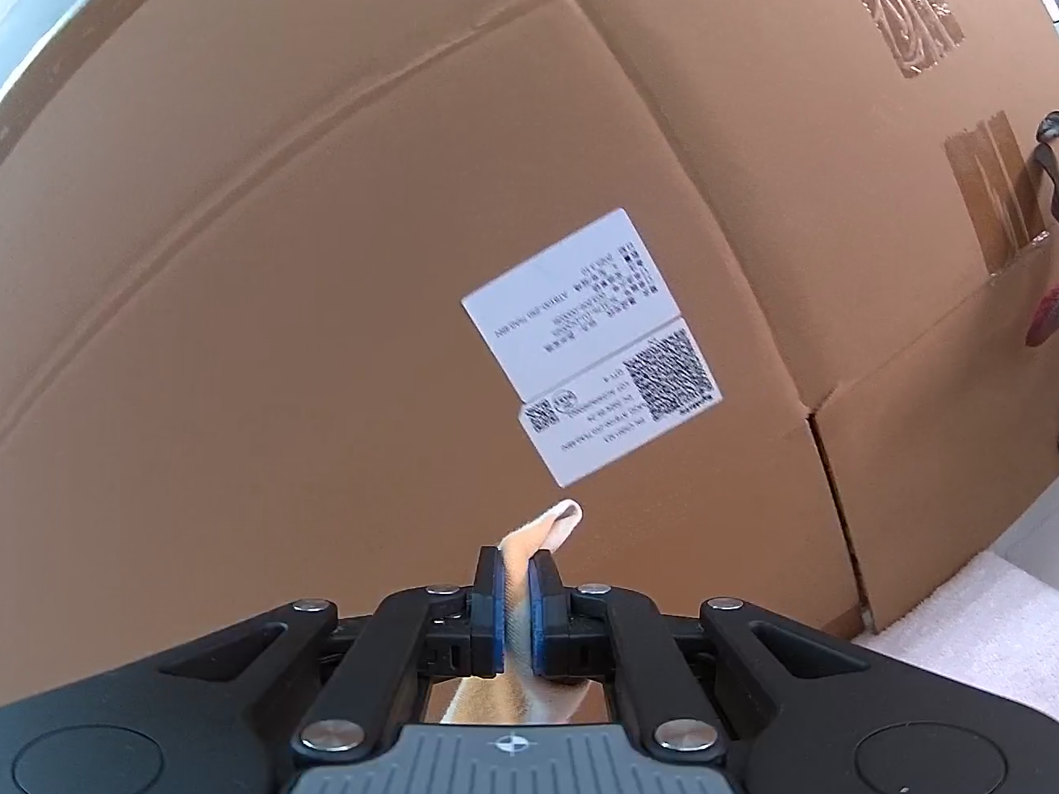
How wide do my fingers need to spread to hold the white label at [586, 331]? Roughly is fine.
Around 72 mm, I'd say.
Quick check: how far is the cardboard box at [200, 345] from the white label at [586, 331]? Roughly is fine.
Just about 173 mm.
